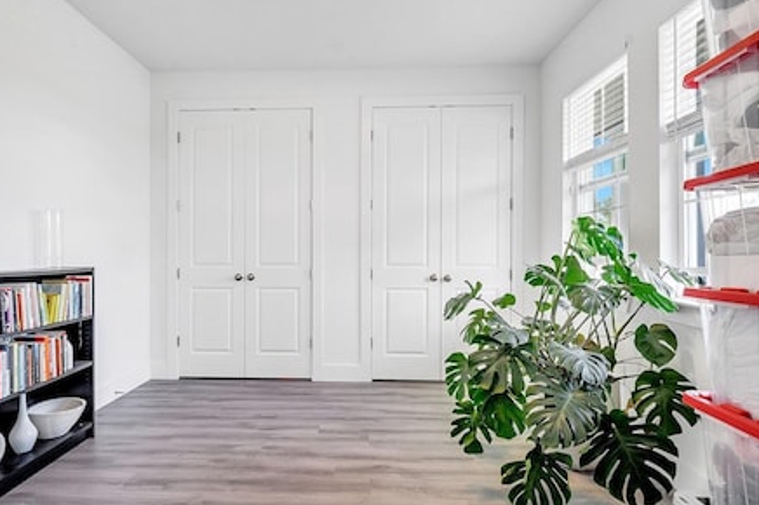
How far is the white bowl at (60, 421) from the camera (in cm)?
263.5
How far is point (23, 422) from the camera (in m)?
2.43
